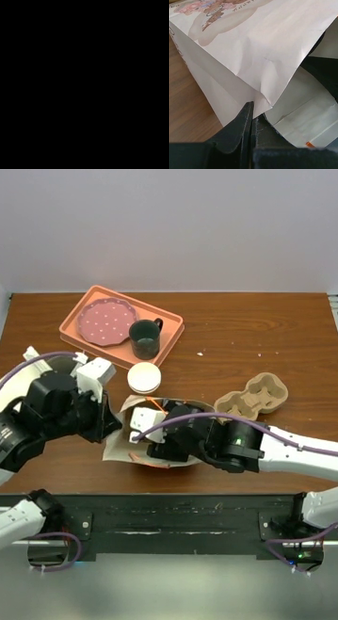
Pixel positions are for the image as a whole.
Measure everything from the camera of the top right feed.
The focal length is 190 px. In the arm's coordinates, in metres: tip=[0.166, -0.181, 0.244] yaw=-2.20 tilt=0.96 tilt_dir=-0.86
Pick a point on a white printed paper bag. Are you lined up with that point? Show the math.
White printed paper bag: at (252, 30)
Where the gripper would land if it went straight down: (221, 96)
Error right in the image ≈ -0.005 m, after correcting for the viewing angle (in raw pixels, the point is right of the landing spot)
Error up in the image ≈ 0.057 m
Image right, in the arm's axes = (cos(yaw), sin(yaw)) = (cos(-2.20), sin(-2.20)) = (-0.589, -0.808)
Image up, in the arm's axes = (-sin(yaw), cos(yaw)) = (0.808, -0.589)
Move = error right * image right + error up * image up = -0.005 * (-0.589, -0.808) + 0.057 * (0.808, -0.589) = (0.049, -0.030) m
New position = tip + move = (0.166, -0.181) + (0.049, -0.030) = (0.215, -0.211) m
Length of the move = sqrt(0.049^2 + (-0.030)^2) = 0.057 m
Lined up (within 0.02 m)? 0.057 >= 0.02, so no
